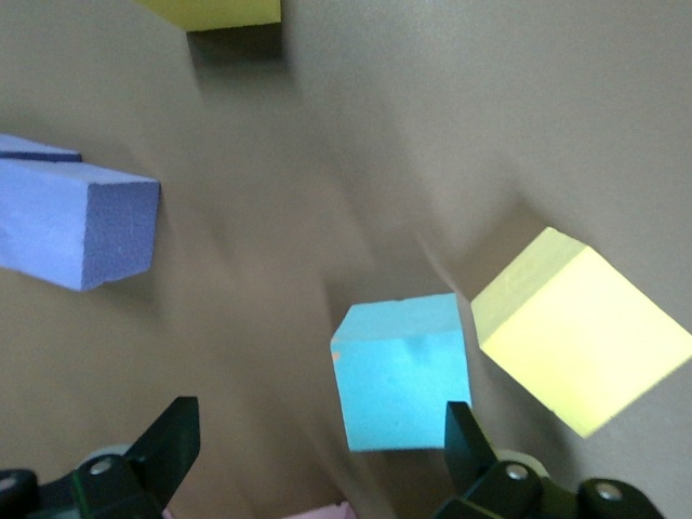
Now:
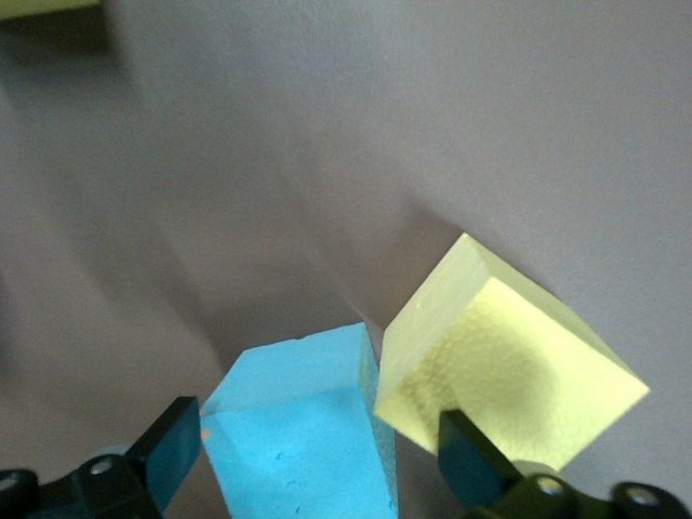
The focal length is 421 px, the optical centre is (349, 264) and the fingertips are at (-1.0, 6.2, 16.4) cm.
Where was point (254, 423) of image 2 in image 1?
[376, 350]
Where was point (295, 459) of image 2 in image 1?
[403, 382]
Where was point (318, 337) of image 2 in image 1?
[417, 300]
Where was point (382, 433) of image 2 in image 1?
[474, 368]
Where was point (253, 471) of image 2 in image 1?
[369, 387]
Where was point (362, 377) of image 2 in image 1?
[461, 327]
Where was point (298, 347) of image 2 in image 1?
[402, 306]
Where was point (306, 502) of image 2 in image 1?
[407, 415]
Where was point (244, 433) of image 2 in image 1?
[364, 358]
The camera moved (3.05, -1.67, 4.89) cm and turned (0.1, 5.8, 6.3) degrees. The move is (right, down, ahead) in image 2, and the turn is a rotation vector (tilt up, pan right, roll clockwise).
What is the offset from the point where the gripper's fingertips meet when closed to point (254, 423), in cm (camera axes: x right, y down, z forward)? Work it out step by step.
Match in image 1: (376, 350)
Lens distortion: small
Corrected for the turn = (376, 350) rotated by (-0.1, -5.8, -6.3) degrees = (343, 349)
Shift in x = 343 - 254 = 89 px
Pixels from centre = 343 - 349 = -6 px
Depth = (focal length * move right - pixels from centre * move ahead) / shift = (421 * 3.05 - (-6) * 4.89) / 89 = (1284.05 - (-29.34)) / 89 = 1313.39 / 89 = 14.8 cm
Right of the camera = (x - centre x) * depth / focal length = (254 - 349) * 14.8 / 421 = -3.3 cm
Down from the camera = (y - centre y) * depth / focal length = (423 - 264) * 14.8 / 421 = 5.6 cm
Offset = (right, down, depth) - fingertips = (-3.3, 5.6, 14.8) - (-1.0, 6.2, 16.4) = (-2.3, -0.6, -1.6) cm
Between the fingers? maybe
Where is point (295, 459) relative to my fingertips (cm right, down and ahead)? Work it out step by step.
Match in image 1: (403, 382)
Lens distortion: small
Corrected for the turn = (403, 382) rotated by (-0.1, -5.8, -6.3) degrees = (373, 377)
Shift in y = 377 - 459 = -82 px
Pixels from centre = 377 - 264 = 113 px
Depth = (focal length * move down - pixels from centre * move ahead) / shift = (421 * (-1.67) - 113 * 4.89) / (-82) = (-703.07 - 552.57) / (-82) = -1255.64 / (-82) = 15.3 cm
Right of the camera = (x - centre x) * depth / focal length = (295 - 349) * 15.3 / 421 = -2.0 cm
Down from the camera = (y - centre y) * depth / focal length = (459 - 264) * 15.3 / 421 = 7.1 cm
Offset = (right, down, depth) - fingertips = (-2.0, 7.1, 15.3) - (-1.0, 6.2, 16.4) = (-1.0, 0.9, -1.1) cm
Between the fingers? yes
